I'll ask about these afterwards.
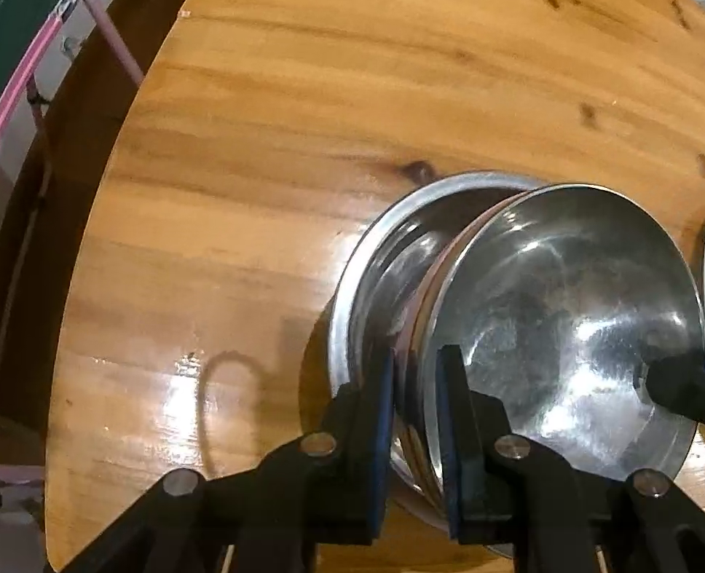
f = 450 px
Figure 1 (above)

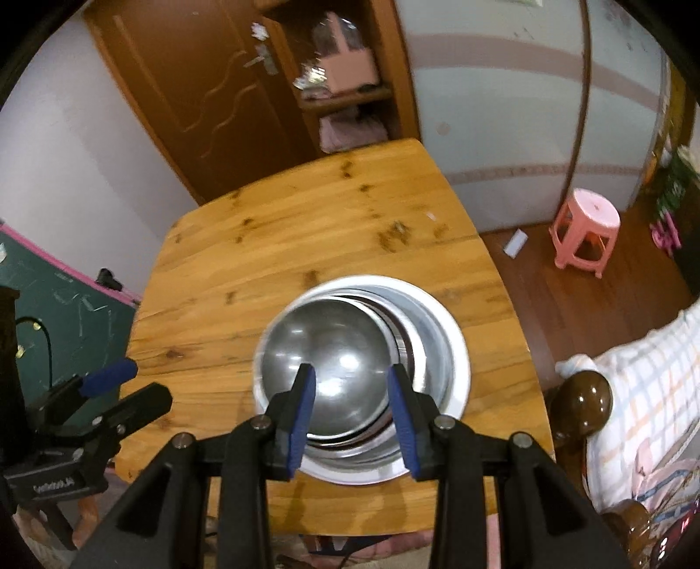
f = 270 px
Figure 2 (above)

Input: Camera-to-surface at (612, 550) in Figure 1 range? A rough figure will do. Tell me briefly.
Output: 61 mm from the camera.
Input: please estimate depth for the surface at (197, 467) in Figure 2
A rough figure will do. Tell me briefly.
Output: 60 mm.
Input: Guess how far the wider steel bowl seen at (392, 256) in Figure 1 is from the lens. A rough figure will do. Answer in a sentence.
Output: The wider steel bowl seen at (392, 256) in Figure 1 sits about 172 mm away.
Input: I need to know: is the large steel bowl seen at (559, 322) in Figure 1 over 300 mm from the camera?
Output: No
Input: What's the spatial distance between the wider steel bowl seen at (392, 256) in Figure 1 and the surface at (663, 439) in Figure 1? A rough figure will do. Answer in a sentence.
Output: That's roughly 130 mm.
